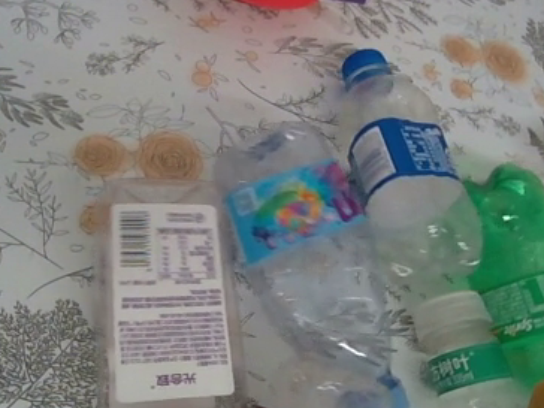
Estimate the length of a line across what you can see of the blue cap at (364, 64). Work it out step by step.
Physical span ≈ 2.9 cm
Opposite edges: (342, 73), (384, 58)
Span in pixels = √((384 - 342)² + (73 - 58)²) = 45 px
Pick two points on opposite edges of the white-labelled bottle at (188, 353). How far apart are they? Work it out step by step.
Physical span ≈ 6.4 cm
Opposite edges: (101, 355), (241, 352)
Span in pixels = √((241 - 101)² + (355 - 352)²) = 140 px
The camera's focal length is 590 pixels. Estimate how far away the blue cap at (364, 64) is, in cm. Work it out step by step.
Distance = focal length · physical span / span in pixels = 590 · 2.9 / 45 = 38.0 cm
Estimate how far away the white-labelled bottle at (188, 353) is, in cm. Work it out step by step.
Distance = focal length · physical span / span in pixels = 590 · 6.4 / 140 = 27.0 cm
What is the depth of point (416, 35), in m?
0.455
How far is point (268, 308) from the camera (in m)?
0.318
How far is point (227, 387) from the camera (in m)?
0.263
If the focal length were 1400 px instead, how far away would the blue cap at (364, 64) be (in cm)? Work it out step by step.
Distance = focal length · physical span / span in pixels = 1400 · 2.9 / 45 = 90.2 cm
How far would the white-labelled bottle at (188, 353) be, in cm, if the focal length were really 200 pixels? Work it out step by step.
Distance = focal length · physical span / span in pixels = 200 · 6.4 / 140 = 9.1 cm
